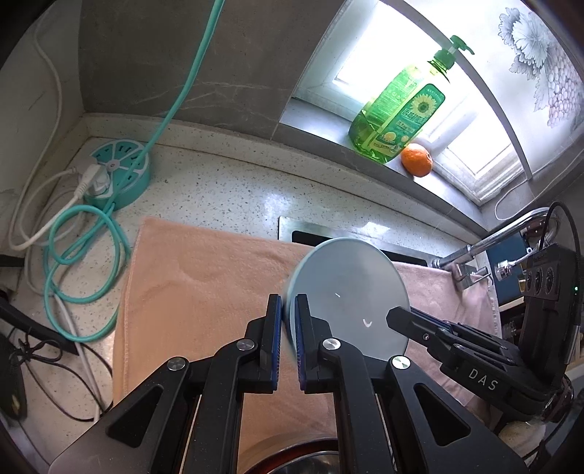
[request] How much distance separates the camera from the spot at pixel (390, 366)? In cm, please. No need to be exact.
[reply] 7 centimetres
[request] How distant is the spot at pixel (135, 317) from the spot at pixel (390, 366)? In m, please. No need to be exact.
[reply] 0.21 metres
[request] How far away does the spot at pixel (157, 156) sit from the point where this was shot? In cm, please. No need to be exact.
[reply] 30 centimetres
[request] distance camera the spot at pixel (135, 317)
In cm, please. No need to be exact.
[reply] 17 centimetres
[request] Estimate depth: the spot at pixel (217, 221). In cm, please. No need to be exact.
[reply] 30 centimetres
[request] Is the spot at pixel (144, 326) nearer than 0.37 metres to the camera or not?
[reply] yes
